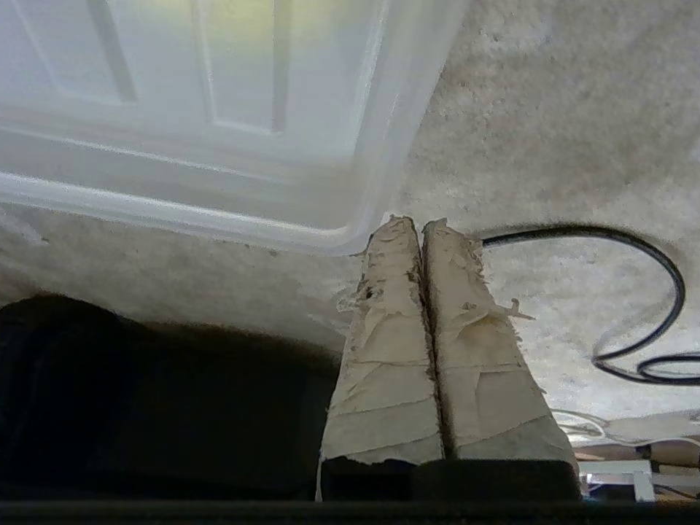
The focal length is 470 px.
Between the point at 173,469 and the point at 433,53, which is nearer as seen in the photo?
the point at 433,53

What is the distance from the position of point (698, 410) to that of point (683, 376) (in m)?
0.203

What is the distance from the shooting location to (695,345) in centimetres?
37.2

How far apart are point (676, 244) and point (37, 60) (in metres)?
0.311

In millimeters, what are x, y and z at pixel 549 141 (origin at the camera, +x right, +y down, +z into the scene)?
(82, -50, 189)

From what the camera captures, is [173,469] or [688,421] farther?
[688,421]

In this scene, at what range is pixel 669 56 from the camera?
15.0 cm

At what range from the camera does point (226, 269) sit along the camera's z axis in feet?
1.149

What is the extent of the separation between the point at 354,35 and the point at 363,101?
2.9 centimetres

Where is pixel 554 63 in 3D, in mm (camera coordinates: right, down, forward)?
(70, -69, 158)

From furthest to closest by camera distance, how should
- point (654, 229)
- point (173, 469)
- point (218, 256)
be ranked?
point (173, 469), point (218, 256), point (654, 229)

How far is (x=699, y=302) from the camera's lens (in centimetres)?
29.7

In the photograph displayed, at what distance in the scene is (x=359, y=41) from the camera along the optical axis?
16.4 centimetres

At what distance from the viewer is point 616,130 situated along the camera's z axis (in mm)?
179

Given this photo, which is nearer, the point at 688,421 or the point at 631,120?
the point at 631,120

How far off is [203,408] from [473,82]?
42.7 cm

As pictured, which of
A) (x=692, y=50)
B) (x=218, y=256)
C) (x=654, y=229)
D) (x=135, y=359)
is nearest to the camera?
(x=692, y=50)

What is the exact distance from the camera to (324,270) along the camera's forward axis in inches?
13.08

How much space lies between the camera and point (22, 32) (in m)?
0.180

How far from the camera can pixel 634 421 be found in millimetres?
690

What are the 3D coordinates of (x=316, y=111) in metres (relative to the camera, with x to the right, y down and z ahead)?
(-0.014, -0.062, 0.196)

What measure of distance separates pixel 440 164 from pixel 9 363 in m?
0.436

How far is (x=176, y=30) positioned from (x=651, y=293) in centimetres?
30.9
